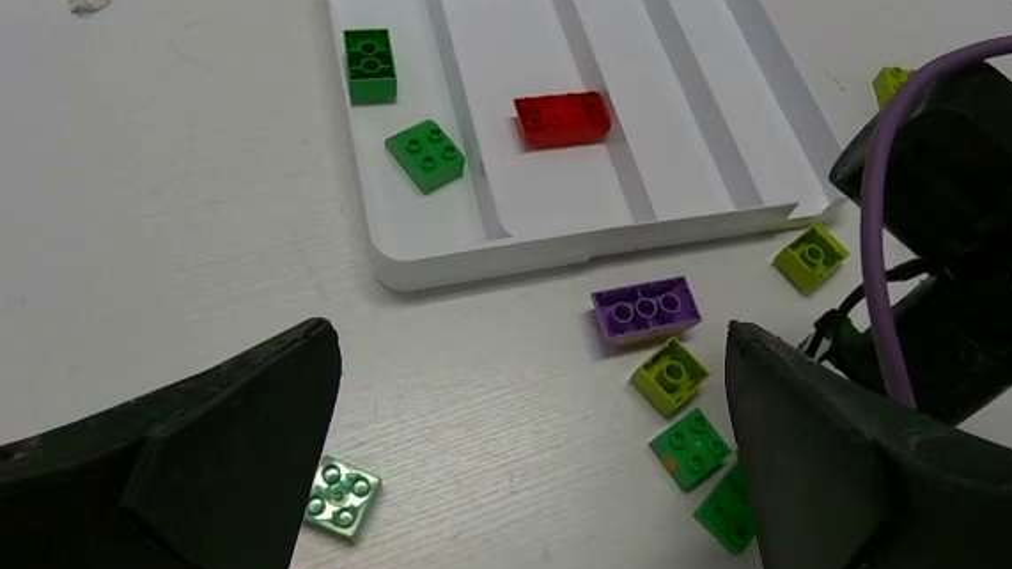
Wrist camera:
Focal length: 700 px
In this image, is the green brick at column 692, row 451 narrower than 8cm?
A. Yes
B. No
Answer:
A.
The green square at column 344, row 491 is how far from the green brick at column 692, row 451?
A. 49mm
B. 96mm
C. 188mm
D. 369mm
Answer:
C.
